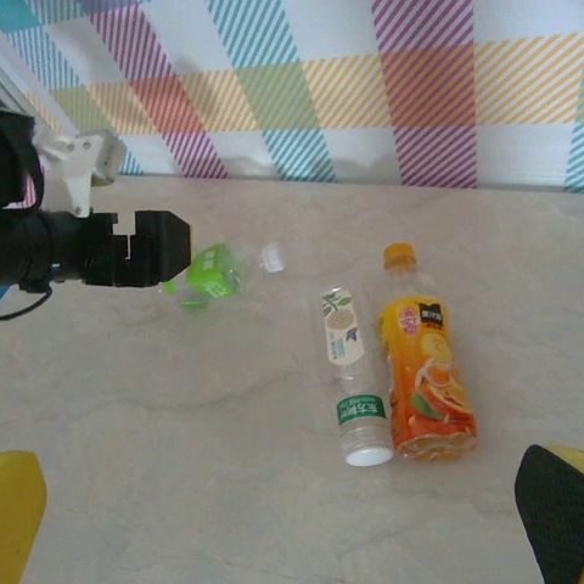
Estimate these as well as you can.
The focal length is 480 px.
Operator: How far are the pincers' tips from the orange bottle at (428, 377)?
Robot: 30.4 cm
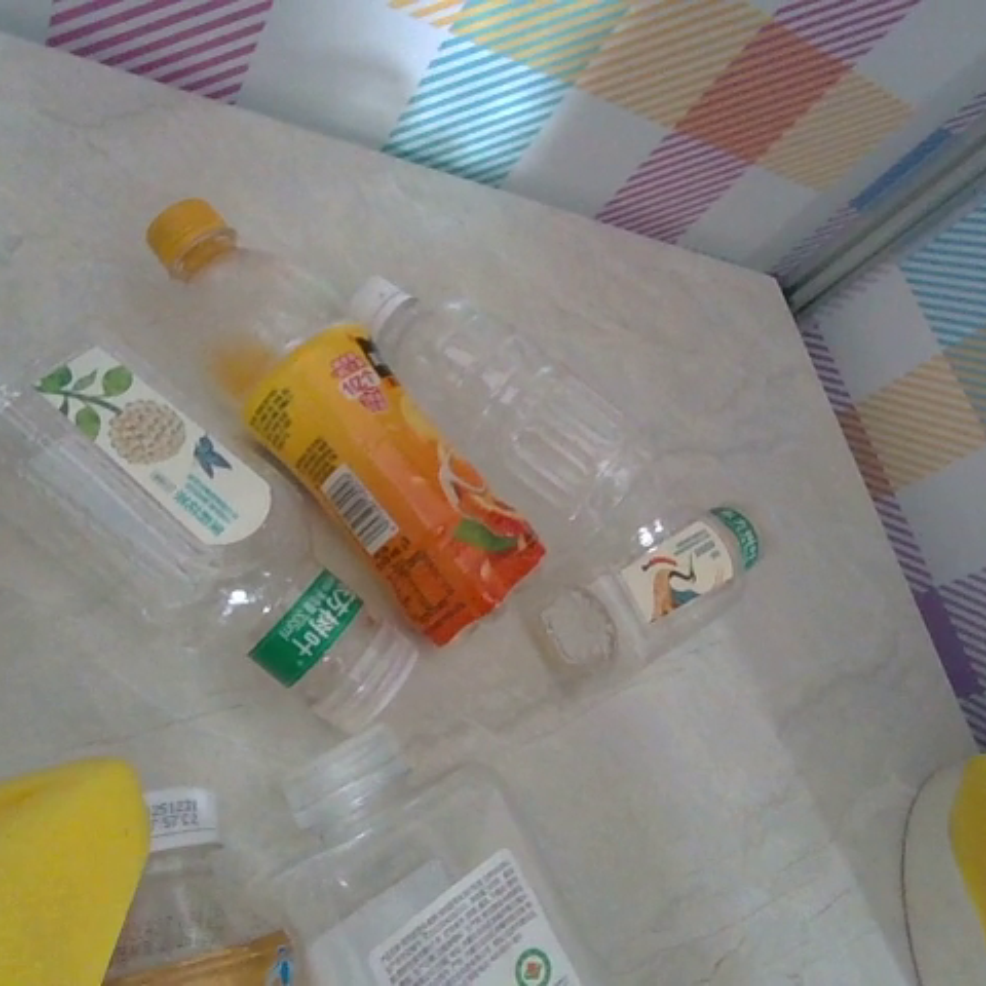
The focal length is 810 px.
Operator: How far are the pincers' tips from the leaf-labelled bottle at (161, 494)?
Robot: 19.7 cm
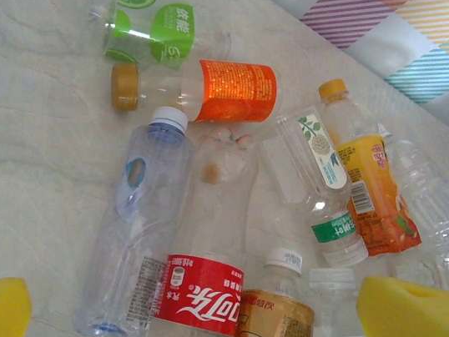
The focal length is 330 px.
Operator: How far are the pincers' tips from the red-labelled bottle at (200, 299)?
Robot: 13.7 cm
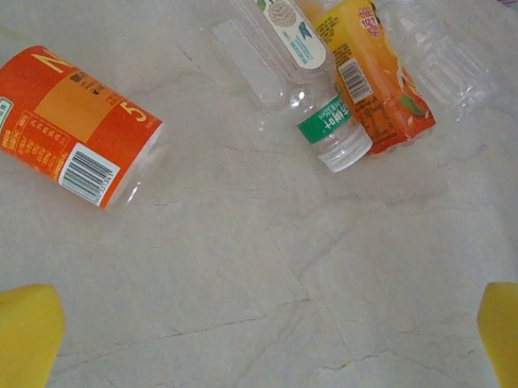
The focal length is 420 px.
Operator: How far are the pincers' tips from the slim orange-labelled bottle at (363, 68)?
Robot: 27.2 cm
